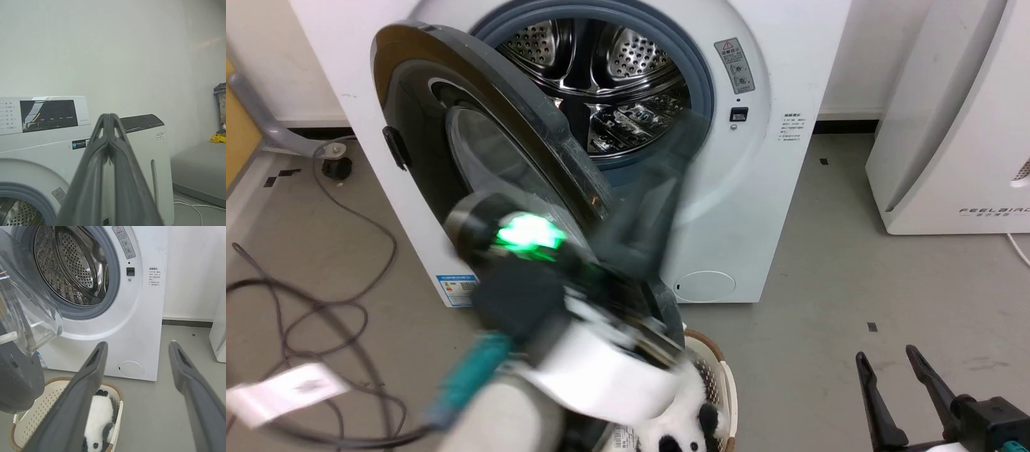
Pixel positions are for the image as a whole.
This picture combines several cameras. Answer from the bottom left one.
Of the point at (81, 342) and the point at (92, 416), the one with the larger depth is the point at (81, 342).
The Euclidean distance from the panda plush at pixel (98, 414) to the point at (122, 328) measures 28 centimeters.
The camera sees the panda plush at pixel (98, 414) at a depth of 48 centimeters.
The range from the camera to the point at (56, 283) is 57 centimeters.
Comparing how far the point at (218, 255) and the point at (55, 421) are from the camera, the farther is the point at (218, 255).
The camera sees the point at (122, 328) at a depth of 53 centimeters.
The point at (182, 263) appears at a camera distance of 78 centimeters.
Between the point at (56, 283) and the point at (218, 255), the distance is 78 centimeters.
